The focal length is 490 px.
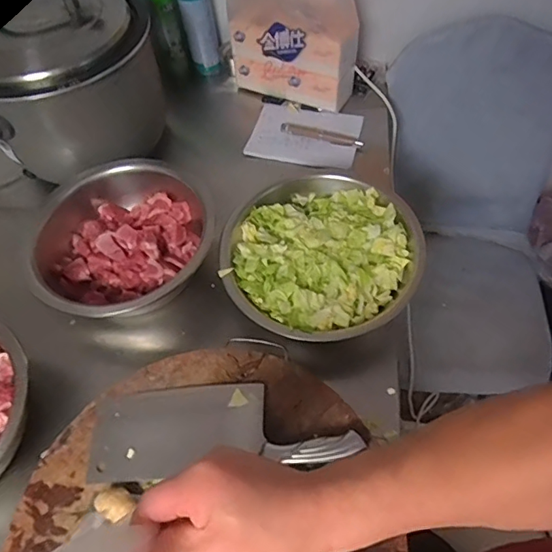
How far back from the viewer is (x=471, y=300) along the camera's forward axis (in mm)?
1146

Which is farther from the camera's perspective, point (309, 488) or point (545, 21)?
point (545, 21)

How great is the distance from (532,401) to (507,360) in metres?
0.791

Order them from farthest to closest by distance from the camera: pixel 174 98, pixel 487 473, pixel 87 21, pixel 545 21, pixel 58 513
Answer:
pixel 174 98 → pixel 545 21 → pixel 87 21 → pixel 58 513 → pixel 487 473

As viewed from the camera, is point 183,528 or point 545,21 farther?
point 545,21

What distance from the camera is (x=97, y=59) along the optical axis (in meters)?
0.796

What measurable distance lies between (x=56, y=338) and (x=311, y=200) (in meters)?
0.489

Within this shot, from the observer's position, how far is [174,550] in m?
0.345

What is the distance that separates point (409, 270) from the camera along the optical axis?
726mm

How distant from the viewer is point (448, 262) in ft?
3.943

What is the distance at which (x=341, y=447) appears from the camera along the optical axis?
562 millimetres

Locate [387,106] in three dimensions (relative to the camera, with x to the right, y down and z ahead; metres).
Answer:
(0.237, -0.361, 1.006)

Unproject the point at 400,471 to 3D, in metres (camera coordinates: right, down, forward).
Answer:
(0.086, 0.133, 0.338)

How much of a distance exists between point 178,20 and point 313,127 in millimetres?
360

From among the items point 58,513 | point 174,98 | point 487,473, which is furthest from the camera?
point 174,98

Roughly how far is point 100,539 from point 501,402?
0.301 m

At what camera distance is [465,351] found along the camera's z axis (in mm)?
1073

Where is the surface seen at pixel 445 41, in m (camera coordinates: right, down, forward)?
(0.355, -0.491, 0.970)

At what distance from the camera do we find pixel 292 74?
3.129 feet

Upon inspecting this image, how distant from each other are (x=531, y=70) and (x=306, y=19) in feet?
1.753

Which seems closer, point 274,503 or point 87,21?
point 274,503

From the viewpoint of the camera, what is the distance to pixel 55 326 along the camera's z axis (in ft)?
2.815

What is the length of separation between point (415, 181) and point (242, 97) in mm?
488
